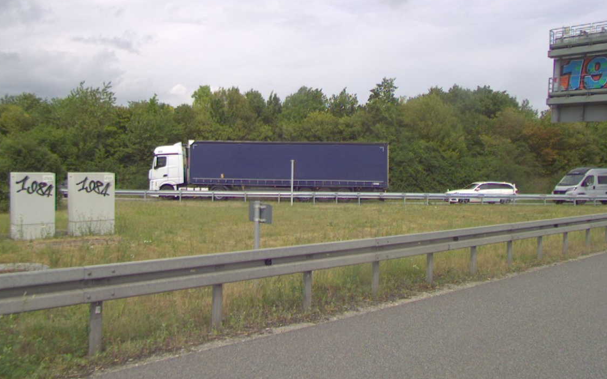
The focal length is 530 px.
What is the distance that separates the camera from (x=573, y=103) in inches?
1490

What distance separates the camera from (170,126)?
44.0 metres

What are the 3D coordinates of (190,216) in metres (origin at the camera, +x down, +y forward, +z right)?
(1.05, 21.80, -4.68)

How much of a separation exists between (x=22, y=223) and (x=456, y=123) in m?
39.3

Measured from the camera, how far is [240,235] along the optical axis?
14944 mm

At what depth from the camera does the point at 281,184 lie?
119 ft

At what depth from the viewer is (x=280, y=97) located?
219 ft

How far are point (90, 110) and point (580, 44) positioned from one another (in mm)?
38479

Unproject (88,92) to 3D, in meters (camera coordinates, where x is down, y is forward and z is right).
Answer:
(-9.38, 51.65, -21.59)

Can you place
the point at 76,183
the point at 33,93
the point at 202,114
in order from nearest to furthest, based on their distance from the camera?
the point at 76,183 → the point at 202,114 → the point at 33,93

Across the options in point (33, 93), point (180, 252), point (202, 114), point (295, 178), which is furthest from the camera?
point (33, 93)

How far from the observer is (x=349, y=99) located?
66420mm

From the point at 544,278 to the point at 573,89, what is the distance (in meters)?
32.1

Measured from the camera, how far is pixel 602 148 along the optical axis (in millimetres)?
51176

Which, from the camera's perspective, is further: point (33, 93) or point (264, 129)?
point (33, 93)

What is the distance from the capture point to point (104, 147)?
1820 inches

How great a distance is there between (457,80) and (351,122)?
28.1 m

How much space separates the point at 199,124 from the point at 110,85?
493 inches

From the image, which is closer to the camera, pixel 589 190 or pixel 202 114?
pixel 589 190

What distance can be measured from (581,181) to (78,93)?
42.4m

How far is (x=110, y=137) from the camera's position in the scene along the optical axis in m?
46.3

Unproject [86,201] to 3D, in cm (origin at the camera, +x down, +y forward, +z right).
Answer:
(35, 1535, -647)

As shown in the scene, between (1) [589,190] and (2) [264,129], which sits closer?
(1) [589,190]
